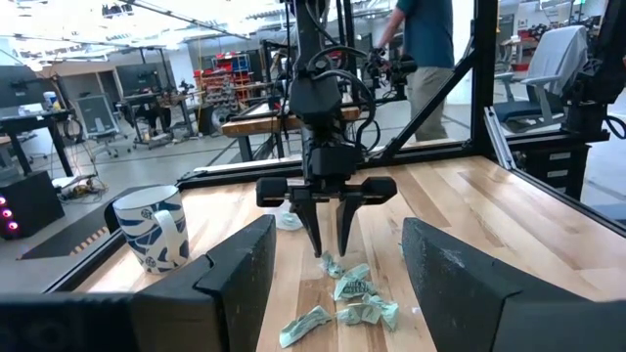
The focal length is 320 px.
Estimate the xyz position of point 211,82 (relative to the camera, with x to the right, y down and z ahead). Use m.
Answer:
(-1.427, -1.328, 4.343)

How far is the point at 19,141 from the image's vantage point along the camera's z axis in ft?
11.181

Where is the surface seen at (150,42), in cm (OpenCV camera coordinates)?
(-232.8, -192.4, 441.9)

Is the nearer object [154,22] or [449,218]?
[449,218]

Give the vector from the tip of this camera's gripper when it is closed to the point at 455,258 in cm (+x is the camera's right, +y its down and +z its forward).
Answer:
(2.3, 0.0, -3.4)

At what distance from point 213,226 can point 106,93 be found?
5130 mm

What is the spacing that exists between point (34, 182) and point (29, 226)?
41.9cm

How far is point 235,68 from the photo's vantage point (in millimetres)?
4271

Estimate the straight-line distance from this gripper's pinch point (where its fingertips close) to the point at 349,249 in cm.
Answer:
34.2

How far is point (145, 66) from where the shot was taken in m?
4.597

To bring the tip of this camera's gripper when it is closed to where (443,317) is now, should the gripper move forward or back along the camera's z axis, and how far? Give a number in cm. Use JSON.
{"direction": "back", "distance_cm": 2.9}

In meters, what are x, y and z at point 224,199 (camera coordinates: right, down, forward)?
(-0.197, 0.045, 0.684)

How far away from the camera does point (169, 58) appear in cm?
456.9

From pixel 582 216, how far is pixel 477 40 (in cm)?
40.3

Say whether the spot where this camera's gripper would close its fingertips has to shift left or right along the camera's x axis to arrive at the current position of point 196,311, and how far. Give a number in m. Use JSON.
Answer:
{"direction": "left", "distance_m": 0.029}

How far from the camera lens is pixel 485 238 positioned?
422 millimetres

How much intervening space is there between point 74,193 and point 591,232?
439.4cm

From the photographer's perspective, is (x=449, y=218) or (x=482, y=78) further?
(x=482, y=78)

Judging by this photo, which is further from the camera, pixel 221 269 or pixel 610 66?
pixel 610 66

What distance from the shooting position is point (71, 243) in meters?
2.497

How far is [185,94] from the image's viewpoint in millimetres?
4674

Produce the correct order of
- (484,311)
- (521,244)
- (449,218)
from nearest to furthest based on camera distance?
(484,311), (521,244), (449,218)

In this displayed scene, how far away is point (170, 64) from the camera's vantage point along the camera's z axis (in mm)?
4595

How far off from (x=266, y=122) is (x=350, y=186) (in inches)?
52.21

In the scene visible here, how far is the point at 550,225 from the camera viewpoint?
0.428 metres

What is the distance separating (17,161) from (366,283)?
15.322 feet

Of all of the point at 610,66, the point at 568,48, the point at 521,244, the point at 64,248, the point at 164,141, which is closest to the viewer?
the point at 521,244
